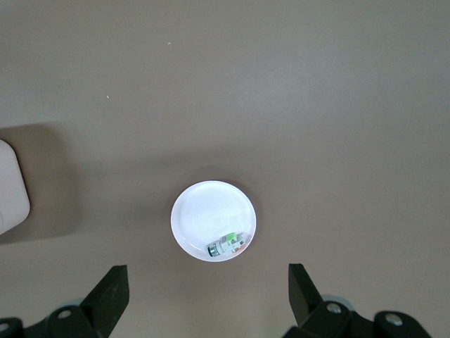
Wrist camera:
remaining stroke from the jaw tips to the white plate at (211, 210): 41.8 cm
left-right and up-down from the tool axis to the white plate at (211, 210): 1.7 cm left / 7.7 cm down
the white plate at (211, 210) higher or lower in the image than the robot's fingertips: higher
